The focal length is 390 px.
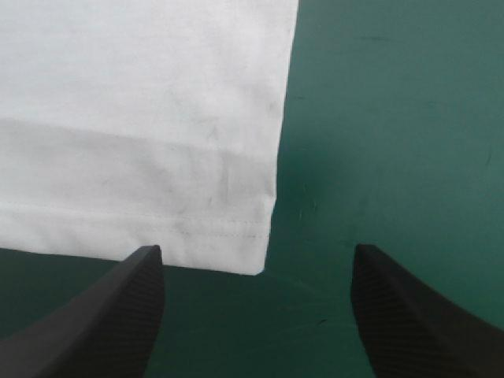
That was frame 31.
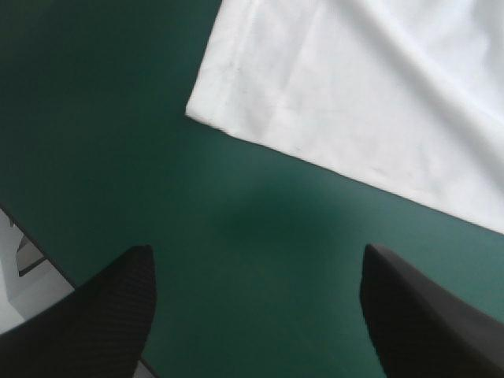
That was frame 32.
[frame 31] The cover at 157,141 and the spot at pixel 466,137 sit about 133 mm from each other.
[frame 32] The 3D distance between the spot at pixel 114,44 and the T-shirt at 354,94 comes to 146 mm.
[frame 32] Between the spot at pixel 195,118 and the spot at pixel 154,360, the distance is 147 mm.
